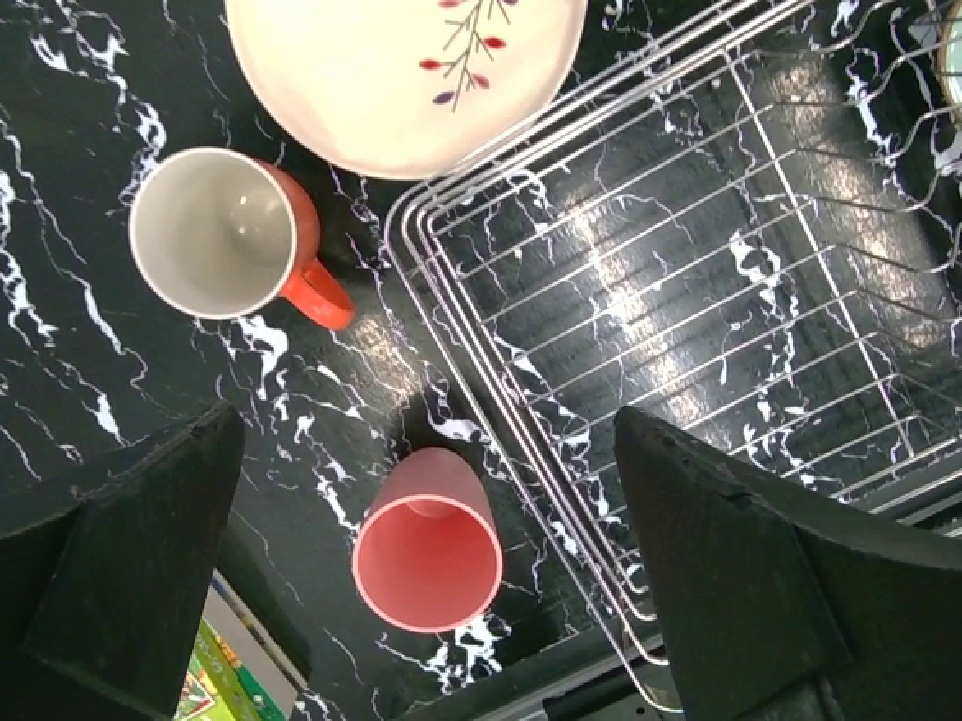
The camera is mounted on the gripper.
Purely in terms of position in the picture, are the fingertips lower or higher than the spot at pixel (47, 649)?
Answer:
The fingertips are higher in the picture.
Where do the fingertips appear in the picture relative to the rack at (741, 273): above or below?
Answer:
The fingertips appear below the rack at (741, 273) in the picture.
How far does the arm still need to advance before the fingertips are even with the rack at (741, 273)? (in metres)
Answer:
The forward distance from the fingertips along the gripper's pointing direction to the rack at (741, 273) is 0.21 metres.
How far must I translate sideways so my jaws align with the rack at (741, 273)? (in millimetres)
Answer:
The lateral shift required before the jaws line up with the rack at (741, 273) is 191 millimetres to the right.
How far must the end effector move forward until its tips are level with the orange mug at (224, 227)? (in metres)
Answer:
The forward distance from the fingertips along the gripper's pointing direction to the orange mug at (224, 227) is 0.22 metres.
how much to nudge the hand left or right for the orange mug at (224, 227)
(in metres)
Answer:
I need to move sideways to line up with the orange mug at (224, 227), and the move is 0.13 metres to the left.
